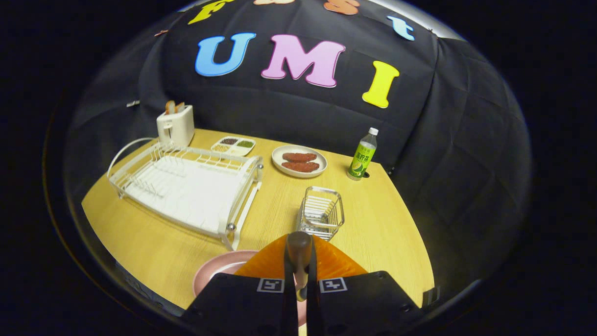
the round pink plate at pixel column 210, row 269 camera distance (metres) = 0.178
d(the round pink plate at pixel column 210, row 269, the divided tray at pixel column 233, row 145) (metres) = 0.510
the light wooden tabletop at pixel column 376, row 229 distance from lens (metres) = 0.351
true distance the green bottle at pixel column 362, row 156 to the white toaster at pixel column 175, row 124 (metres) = 0.676
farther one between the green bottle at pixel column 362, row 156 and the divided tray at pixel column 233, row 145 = divided tray
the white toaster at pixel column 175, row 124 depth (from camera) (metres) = 0.432
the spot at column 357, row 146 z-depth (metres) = 0.835
